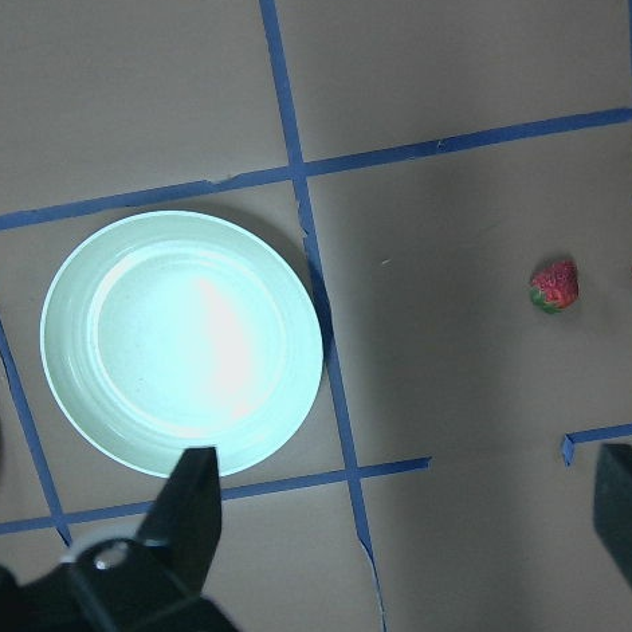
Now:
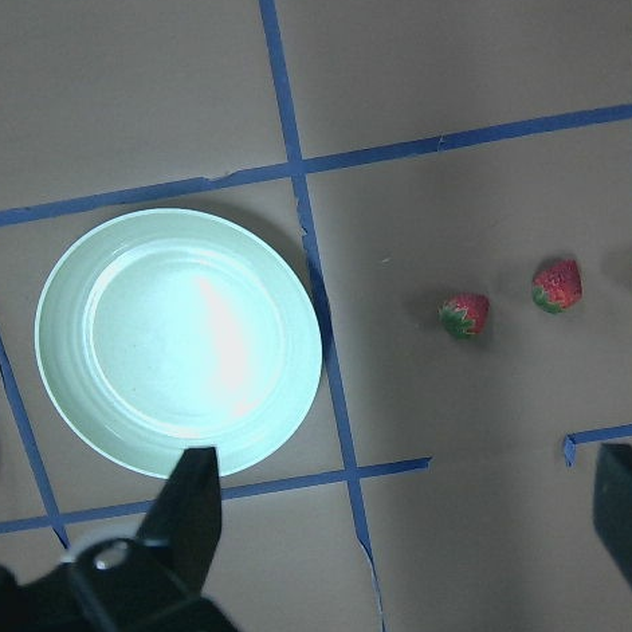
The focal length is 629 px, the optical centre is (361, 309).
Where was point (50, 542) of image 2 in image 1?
[53, 542]
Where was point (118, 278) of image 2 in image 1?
[122, 279]
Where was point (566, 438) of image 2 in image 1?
[565, 437]
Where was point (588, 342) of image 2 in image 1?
[585, 342]
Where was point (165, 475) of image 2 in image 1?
[167, 475]
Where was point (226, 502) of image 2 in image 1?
[227, 502]
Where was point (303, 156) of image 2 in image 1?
[305, 159]
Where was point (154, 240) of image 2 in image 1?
[158, 242]
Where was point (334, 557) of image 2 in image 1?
[335, 557]
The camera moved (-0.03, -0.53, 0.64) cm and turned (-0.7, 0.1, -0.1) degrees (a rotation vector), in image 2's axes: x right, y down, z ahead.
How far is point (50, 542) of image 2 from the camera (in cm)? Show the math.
In image 1: (53, 542)
Lens distortion: small
Without the rotation = (53, 542) rotated by (0.7, -0.1, 0.1) degrees = (53, 533)
Disparity in y = 533 − 542 = -9 px, too small to triangulate
Depth by eye ≈ 50.2 cm
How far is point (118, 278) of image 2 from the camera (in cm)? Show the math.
In image 1: (122, 279)
Lens distortion: small
Without the rotation = (122, 279) rotated by (0.7, -0.1, 0.1) degrees = (121, 271)
Disparity in y = 271 − 278 = -7 px, too small to triangulate
Depth by eye ≈ 43.7 cm
